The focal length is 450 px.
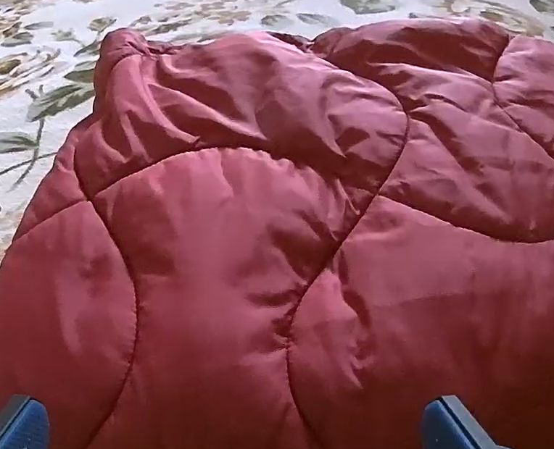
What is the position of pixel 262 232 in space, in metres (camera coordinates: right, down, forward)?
(-0.006, 0.003, 0.188)

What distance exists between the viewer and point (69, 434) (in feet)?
0.477

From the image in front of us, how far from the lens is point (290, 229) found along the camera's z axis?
19.0cm

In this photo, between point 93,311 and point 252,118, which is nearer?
point 93,311

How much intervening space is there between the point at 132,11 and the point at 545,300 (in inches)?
22.55

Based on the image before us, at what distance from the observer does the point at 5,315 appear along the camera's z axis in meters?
0.170

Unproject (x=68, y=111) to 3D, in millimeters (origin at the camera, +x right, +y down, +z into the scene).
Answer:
(-208, -120, 410)

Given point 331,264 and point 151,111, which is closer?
point 331,264

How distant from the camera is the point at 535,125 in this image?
0.733ft

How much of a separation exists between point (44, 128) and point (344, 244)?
1.143ft

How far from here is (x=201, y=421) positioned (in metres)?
0.146

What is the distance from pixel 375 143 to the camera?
0.718ft

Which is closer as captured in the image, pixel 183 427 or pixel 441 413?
pixel 441 413

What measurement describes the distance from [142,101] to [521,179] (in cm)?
20.6

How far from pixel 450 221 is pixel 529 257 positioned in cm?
3.9

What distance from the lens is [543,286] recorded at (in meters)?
0.161

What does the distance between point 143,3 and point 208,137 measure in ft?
1.399

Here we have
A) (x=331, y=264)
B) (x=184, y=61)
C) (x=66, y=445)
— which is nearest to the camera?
(x=66, y=445)

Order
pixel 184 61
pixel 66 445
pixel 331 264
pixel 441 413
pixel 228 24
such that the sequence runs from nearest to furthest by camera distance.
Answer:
pixel 441 413, pixel 66 445, pixel 331 264, pixel 184 61, pixel 228 24

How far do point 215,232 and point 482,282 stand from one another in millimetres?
112

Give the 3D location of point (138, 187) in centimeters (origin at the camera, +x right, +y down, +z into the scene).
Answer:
(-6.6, -1.9, 20.7)

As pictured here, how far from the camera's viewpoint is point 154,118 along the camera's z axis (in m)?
0.235

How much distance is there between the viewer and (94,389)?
0.492ft
